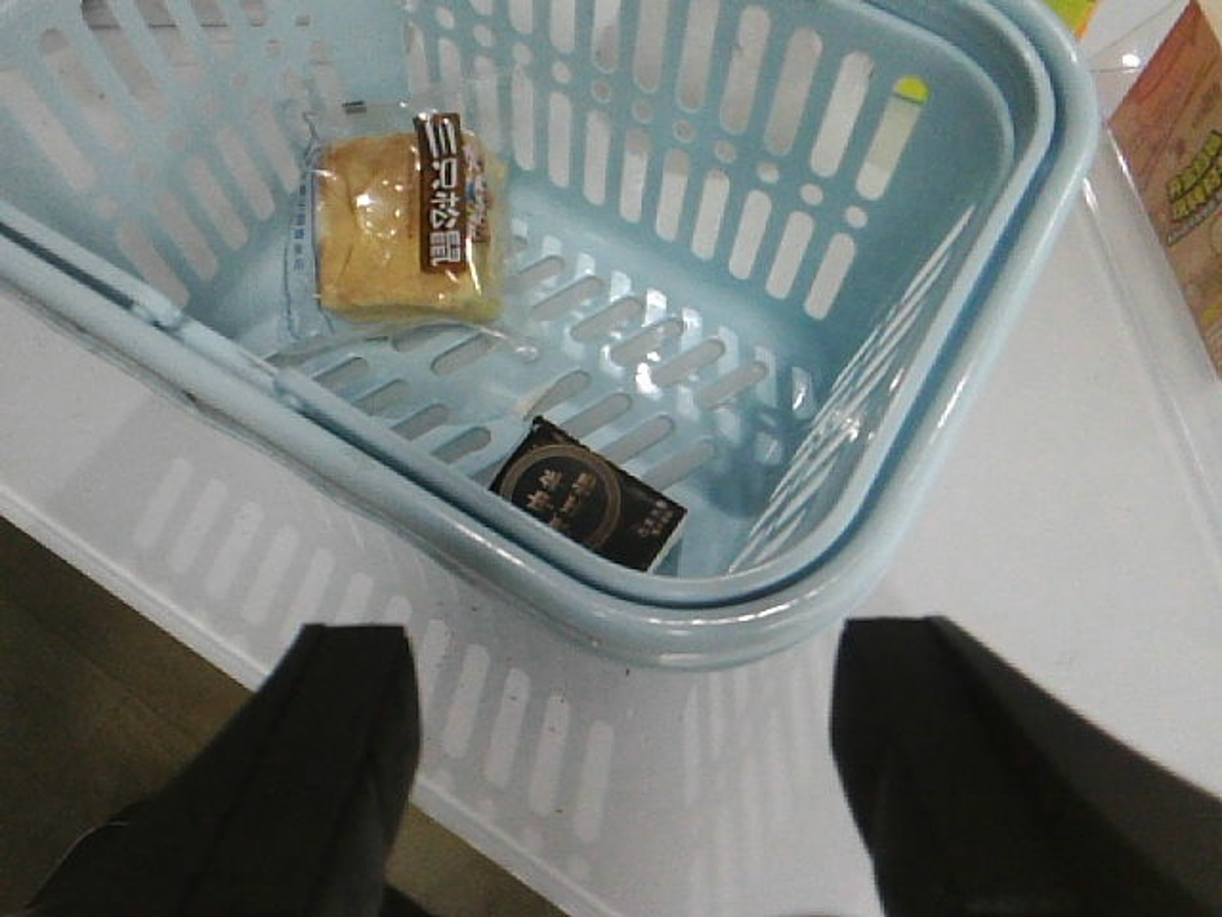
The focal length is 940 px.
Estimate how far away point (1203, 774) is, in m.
0.36
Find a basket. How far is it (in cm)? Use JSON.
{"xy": [787, 209], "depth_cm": 37.4}
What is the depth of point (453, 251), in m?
0.38
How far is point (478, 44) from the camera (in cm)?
39.8
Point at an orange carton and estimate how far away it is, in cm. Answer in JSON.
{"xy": [1169, 119], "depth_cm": 44.7}
